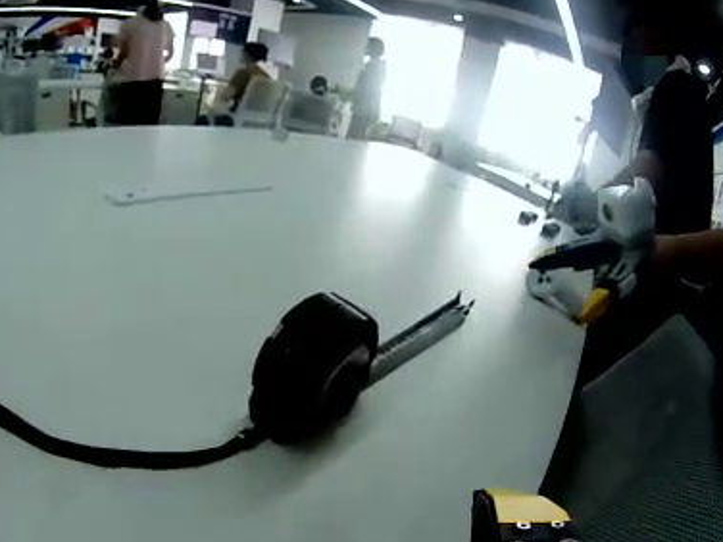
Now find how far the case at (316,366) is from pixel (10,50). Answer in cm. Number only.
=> 618.7
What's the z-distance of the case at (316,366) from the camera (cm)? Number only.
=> 21.9
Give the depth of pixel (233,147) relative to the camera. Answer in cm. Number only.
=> 98.3
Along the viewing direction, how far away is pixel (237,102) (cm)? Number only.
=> 326.9
